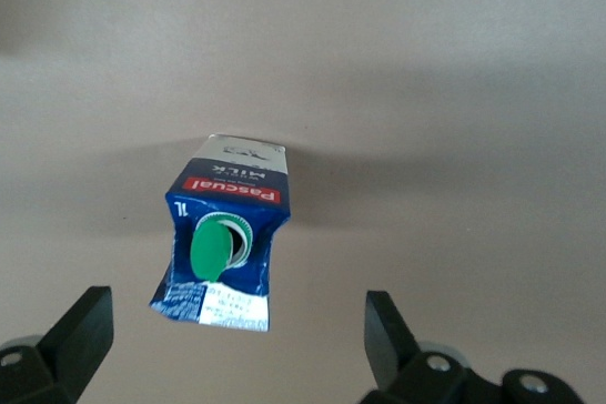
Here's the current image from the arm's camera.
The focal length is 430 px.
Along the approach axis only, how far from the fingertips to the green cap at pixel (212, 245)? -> 6.3 cm or so.
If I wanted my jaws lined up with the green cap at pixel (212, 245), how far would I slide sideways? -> Around 1.8 cm to the left.
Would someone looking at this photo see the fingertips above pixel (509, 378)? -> Yes.
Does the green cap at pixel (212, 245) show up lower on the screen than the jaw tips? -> No.
